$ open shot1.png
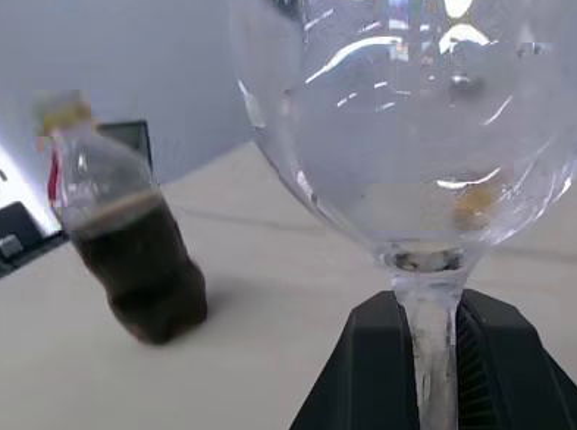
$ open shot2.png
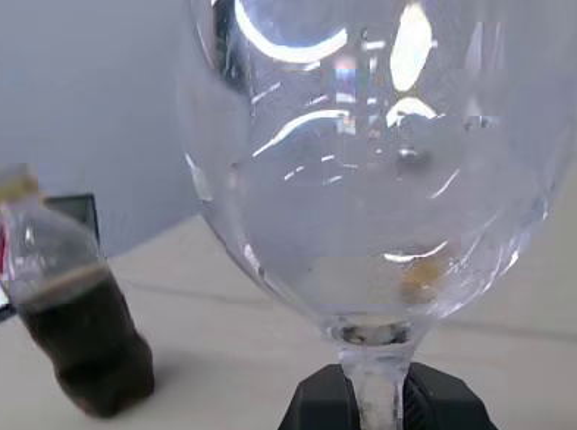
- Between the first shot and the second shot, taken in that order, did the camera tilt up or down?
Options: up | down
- up
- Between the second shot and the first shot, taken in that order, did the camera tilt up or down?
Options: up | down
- down
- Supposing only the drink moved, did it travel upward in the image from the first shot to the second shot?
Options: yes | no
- no
